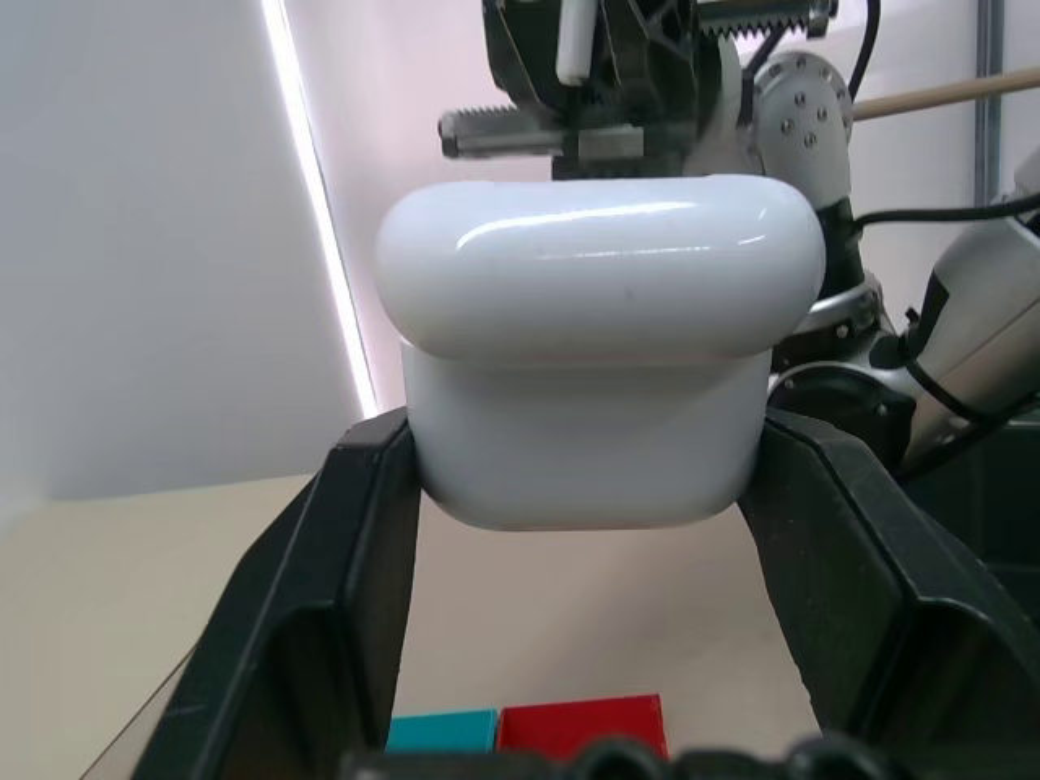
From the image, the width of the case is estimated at 4.7 cm.
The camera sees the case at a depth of 7.3 cm.
